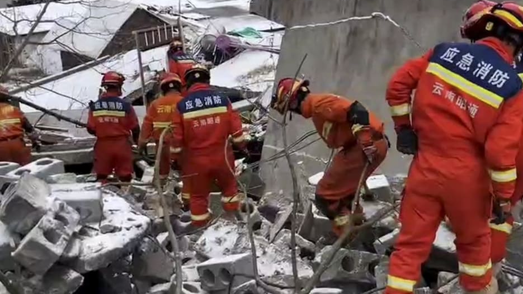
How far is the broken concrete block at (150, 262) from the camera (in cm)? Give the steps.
Edges: (152, 238), (152, 282)
True size ≈ 29.0 cm
Size in the image = 282 - 238 = 44 px
Focal length ≈ 680 px
Depth = focal length * true size / size in the image = 680 * 29.0 / 44 = 448.2 cm
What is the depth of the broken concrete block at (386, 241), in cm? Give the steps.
Edges: (374, 247), (399, 230)
True size ≈ 20.3 cm
Size in the image = sqrt((399 - 374)^2 + (247 - 230)^2) = 30 px
Depth = focal length * true size / size in the image = 680 * 20.3 / 30 = 460.1 cm
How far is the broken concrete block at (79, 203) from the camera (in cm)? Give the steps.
Edges: (52, 193), (102, 193)
True size ≈ 30.5 cm
Size in the image = 102 - 52 = 50 px
Depth = focal length * true size / size in the image = 680 * 30.5 / 50 = 414.8 cm
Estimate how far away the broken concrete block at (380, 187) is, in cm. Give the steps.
Edges: (379, 173), (379, 200)
True size ≈ 20.7 cm
Size in the image = 200 - 173 = 27 px
Depth = focal length * true size / size in the image = 680 * 20.7 / 27 = 521.3 cm
